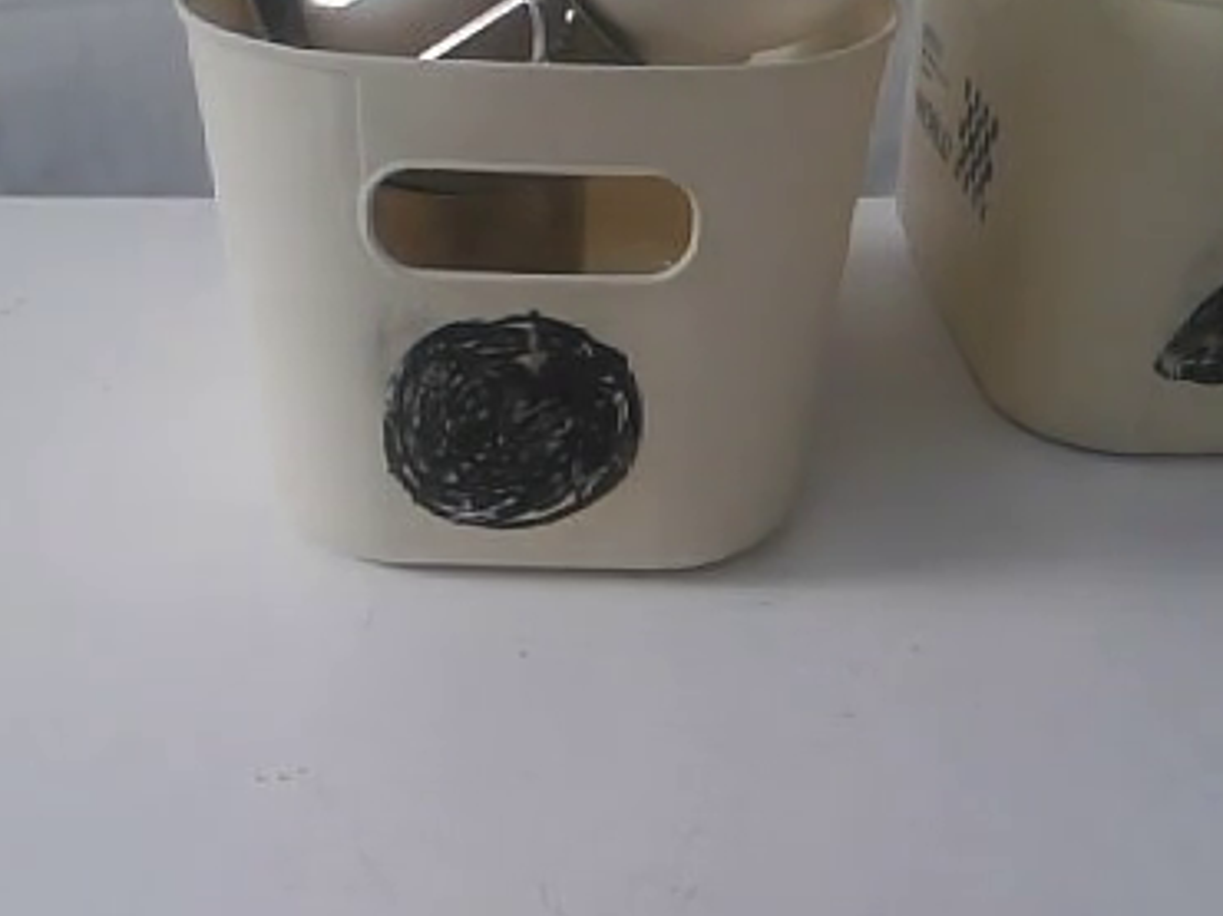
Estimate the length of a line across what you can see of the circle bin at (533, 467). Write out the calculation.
True size ≈ 15.1 cm
Edges: (228, 267), (837, 276)
Size in the image = √((837 − 228)² + (276 − 267)²) = 609 px
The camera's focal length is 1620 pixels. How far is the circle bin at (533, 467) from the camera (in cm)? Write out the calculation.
Distance from the camera = focal length × true size ÷ size in the image = 1620 × 15.1 ÷ 609 = 40.2 cm
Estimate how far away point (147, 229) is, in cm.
66.3
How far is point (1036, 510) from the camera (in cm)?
49.6
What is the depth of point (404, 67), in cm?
34.5
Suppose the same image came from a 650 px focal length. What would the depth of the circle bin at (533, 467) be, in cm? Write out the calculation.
Distance from the camera = focal length × true size ÷ size in the image = 650 × 15.1 ÷ 609 = 16.1 cm
